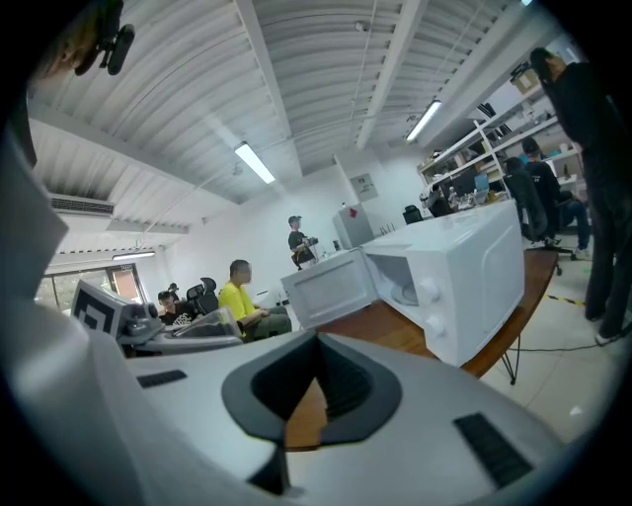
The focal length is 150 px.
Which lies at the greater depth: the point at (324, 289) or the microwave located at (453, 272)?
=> The point at (324, 289)
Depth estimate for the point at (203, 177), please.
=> About 2.12 m
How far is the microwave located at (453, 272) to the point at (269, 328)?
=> About 1.66 m
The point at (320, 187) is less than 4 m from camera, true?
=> Yes
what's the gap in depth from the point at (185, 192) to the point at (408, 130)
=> About 0.68 m
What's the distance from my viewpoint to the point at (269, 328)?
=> About 1.44 m
